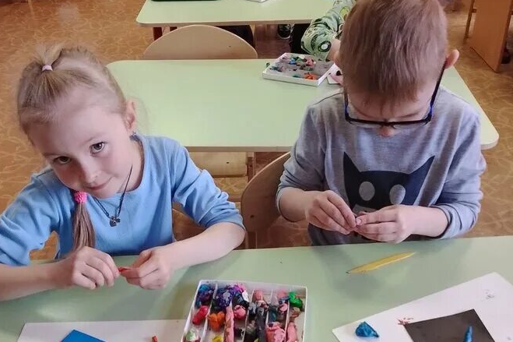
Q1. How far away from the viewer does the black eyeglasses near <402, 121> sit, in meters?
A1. 1.244 m.

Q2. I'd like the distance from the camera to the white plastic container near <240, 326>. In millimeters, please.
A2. 1124 mm.

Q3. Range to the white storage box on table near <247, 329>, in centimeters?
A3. 111.3 cm.

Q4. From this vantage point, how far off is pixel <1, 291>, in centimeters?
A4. 117.5 cm.

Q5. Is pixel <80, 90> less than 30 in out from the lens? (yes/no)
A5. No.

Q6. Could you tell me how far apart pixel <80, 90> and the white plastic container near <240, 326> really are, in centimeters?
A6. 44.3 cm.

